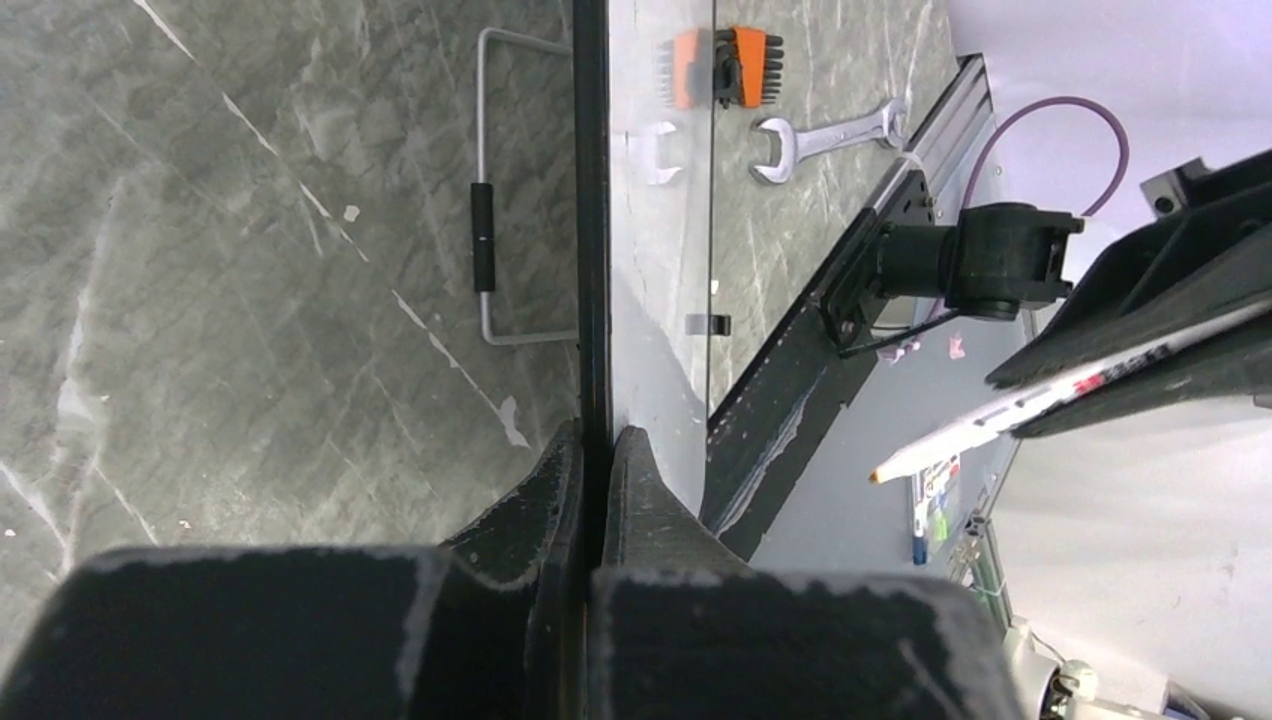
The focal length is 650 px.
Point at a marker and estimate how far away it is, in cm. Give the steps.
Position in the image: (1013, 408)
Opposite edges: (870, 476), (1196, 324)
Size in pixels = sqrt((1196 - 870)^2 + (476 - 324)^2) = 360 px
Actual size: about 9.6 cm
Depth = focal length * actual size / size in pixels = 650 * 9.6 / 360 = 17.3 cm
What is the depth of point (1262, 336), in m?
0.167
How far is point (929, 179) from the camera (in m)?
0.640
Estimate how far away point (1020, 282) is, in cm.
47.6
